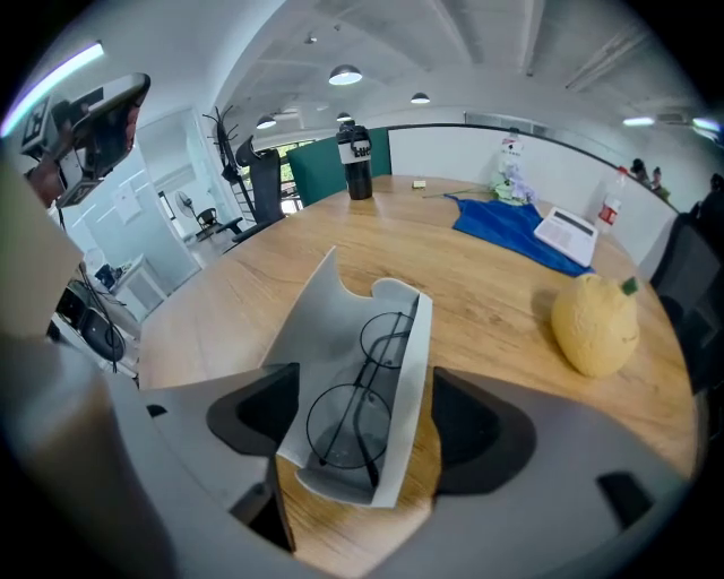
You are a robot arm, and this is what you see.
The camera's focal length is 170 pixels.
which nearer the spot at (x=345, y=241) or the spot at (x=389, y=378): The spot at (x=389, y=378).
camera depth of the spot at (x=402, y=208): 38 cm.
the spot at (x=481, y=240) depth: 25 cm.
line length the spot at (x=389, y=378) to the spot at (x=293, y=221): 43 cm.
